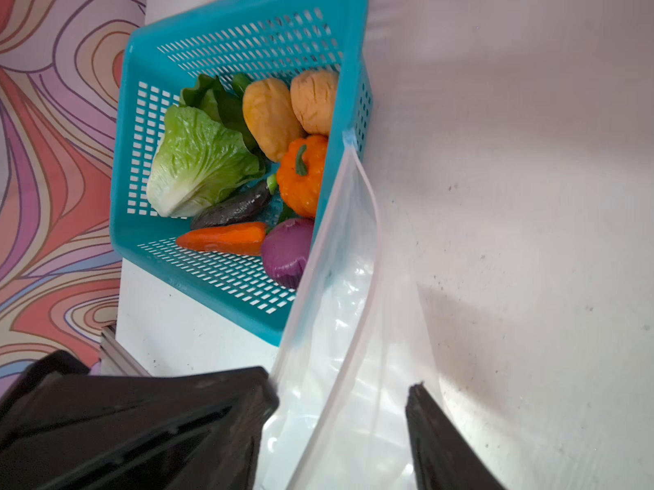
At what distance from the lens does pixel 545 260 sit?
8.14 inches

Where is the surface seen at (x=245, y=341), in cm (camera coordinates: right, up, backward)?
(-11.5, -12.8, -39.2)

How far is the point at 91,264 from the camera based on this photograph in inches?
24.40

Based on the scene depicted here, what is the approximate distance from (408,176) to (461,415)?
8.26 inches

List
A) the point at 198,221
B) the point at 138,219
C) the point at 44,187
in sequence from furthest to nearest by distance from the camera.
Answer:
the point at 44,187 > the point at 138,219 > the point at 198,221

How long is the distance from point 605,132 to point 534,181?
49 millimetres

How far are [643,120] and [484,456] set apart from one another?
0.265 meters

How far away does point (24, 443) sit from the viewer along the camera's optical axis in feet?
0.280

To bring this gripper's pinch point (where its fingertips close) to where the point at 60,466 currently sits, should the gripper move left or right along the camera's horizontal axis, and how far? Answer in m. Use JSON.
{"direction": "left", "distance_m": 0.077}

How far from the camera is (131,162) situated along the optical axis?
383 mm

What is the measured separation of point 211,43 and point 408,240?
0.289m

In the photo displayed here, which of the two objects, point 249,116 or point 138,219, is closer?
point 249,116

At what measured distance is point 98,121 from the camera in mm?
577

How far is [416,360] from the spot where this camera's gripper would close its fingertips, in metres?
0.189

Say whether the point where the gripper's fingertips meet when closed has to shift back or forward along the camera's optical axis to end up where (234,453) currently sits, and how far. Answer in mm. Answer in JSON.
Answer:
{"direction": "back", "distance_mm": 24}

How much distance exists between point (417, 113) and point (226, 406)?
0.872 ft

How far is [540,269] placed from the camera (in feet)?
0.685

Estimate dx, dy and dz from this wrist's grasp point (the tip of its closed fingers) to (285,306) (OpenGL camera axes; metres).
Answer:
(-0.039, -0.002, -0.155)

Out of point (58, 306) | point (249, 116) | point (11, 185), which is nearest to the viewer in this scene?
point (249, 116)

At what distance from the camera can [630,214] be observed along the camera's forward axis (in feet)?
0.595

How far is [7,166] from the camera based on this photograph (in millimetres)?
493

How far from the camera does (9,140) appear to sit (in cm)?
48.7

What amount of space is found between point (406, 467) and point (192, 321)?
36.9cm

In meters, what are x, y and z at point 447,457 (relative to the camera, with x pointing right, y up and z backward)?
(0.028, -0.046, -0.062)

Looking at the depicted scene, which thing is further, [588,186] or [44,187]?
[44,187]

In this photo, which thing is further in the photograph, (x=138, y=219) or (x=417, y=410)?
(x=138, y=219)

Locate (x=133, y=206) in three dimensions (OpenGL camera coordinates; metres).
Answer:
(-0.271, 0.050, -0.393)
